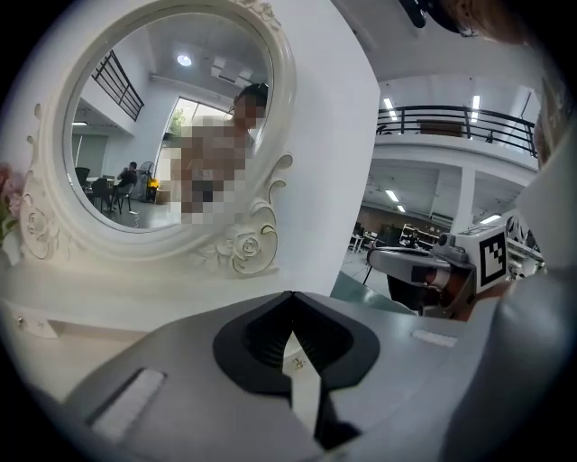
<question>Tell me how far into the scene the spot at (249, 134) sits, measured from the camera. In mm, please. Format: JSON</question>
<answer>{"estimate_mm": 249}</answer>
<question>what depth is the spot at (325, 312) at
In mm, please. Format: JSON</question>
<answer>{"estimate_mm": 69}</answer>
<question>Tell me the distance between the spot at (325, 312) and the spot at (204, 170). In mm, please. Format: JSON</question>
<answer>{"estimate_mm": 290}</answer>
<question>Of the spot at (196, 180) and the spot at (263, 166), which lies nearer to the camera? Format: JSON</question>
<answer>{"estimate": "spot at (196, 180)"}</answer>
